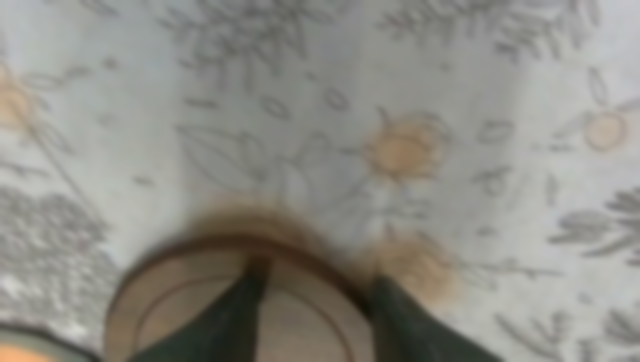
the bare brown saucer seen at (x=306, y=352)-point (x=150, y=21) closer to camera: Point (x=150, y=21)
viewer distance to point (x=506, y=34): 12.3 centimeters
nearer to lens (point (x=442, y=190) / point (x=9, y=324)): Point (x=442, y=190)
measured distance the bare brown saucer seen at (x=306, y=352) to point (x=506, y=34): 10.3 centimeters
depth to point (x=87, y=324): 16.7 centimeters
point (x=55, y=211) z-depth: 15.2 centimeters
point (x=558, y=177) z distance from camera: 13.4 centimeters
